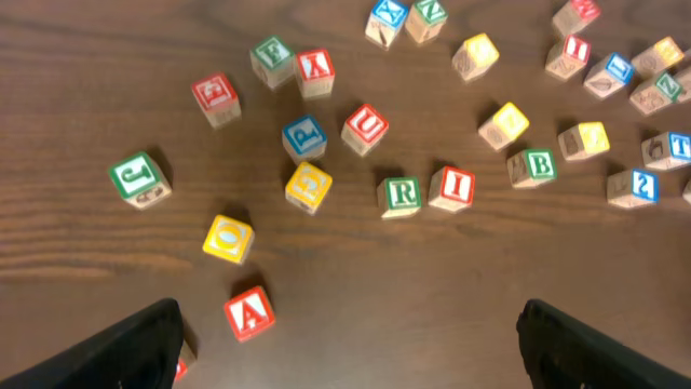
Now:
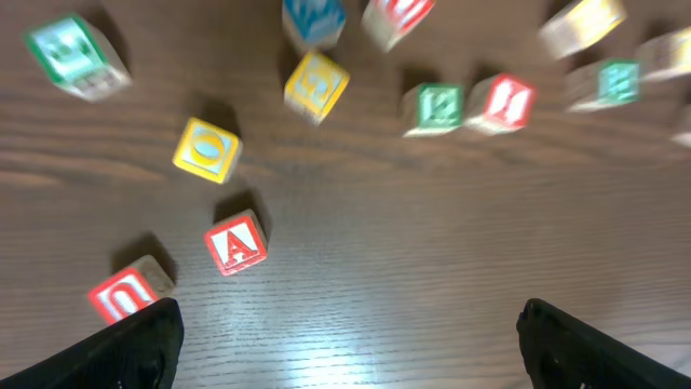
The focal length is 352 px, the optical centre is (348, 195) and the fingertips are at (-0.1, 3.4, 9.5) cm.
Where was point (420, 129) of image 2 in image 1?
[391, 212]
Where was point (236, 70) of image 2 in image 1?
[249, 180]
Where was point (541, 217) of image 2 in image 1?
[509, 279]
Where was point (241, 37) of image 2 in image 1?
[253, 157]
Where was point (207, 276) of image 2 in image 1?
[224, 345]
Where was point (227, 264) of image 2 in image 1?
[242, 329]
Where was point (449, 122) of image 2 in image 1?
[412, 205]
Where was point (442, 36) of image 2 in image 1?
[401, 144]
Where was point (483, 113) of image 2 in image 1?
[439, 196]
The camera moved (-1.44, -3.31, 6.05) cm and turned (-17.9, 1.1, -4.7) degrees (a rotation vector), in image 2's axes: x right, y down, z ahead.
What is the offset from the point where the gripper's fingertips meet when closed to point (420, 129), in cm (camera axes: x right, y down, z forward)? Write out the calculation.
Match in image 1: (391, 212)
Lens distortion: small
Without the rotation = (391, 212) rotated by (17.9, -1.1, 4.7) degrees = (388, 103)
Parallax in x = 388 - 420 = -32 px
Pixels from centre = 388 - 348 = 40 px
Depth = (focal length * move right - pixels from centre * move ahead) / parallax = (352 * (-1.44) - 40 * 6.05) / (-32) = (-506.88 - 242) / (-32) = -748.88 / (-32) = 23.4 cm
Right of the camera = (x - centre x) * depth / focal length = (420 - 348) * 23.4 / 352 = 4.8 cm
Down from the camera = (y - centre y) * depth / focal length = (129 - 195) * 23.4 / 352 = -4.4 cm
From the fingertips = (right, down, depth) - fingertips = (4.8, -4.4, 23.4) - (-0.1, 3.4, 9.5) = (4.9, -7.8, 13.9) cm
Would the fingertips close on that exact spot? no
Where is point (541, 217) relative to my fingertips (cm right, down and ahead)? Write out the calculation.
Match in image 1: (509, 279)
Lens distortion: small
Without the rotation = (509, 279) rotated by (17.9, -1.1, 4.7) degrees = (494, 179)
Parallax in x = 494 - 541 = -47 px
Pixels from centre = 494 - 348 = 146 px
Depth = (focal length * move right - pixels from centre * move ahead) / parallax = (352 * (-1.44) - 146 * 6.05) / (-47) = (-506.88 - 883.3) / (-47) = -1390.18 / (-47) = 29.6 cm
Right of the camera ~ 16.4 cm
Down from the camera ~ 1.9 cm
From the fingertips = (right, down, depth) - fingertips = (16.4, 1.9, 29.6) - (-0.1, 3.4, 9.5) = (16.5, -1.5, 20.1) cm
Would the fingertips close on that exact spot? no
